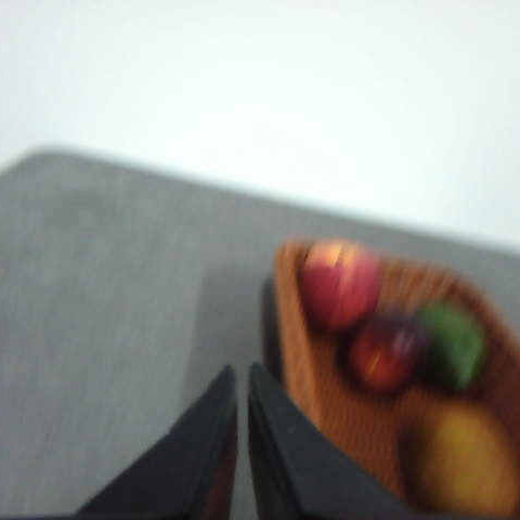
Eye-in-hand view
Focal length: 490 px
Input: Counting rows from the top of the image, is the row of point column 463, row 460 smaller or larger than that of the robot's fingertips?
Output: Larger.
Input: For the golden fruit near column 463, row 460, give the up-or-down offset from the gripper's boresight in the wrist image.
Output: Down by 13.2 centimeters.
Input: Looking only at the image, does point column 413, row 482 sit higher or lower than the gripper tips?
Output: Lower.
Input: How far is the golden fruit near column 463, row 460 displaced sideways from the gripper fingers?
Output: Right by 12.3 centimeters.
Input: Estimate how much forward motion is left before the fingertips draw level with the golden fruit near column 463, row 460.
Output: About 11.6 centimeters.
